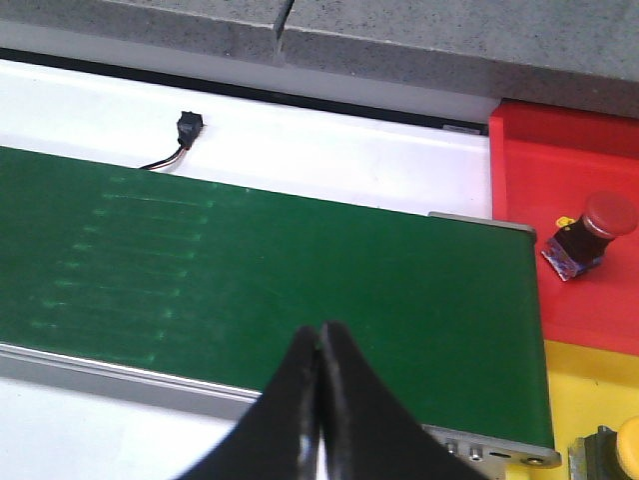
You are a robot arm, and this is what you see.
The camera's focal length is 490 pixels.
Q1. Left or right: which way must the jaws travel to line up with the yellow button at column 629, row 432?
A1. Should be right.

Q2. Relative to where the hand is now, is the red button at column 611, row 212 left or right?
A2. Going by the photo, right.

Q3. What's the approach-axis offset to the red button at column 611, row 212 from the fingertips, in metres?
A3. Roughly 0.247 metres ahead of the tips.

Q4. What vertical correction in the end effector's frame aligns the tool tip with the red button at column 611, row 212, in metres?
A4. You'd move 0.045 metres down.

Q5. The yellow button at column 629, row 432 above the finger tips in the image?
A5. No.

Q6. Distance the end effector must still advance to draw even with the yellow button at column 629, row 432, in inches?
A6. Roughly 4.7 inches ahead of the tips.

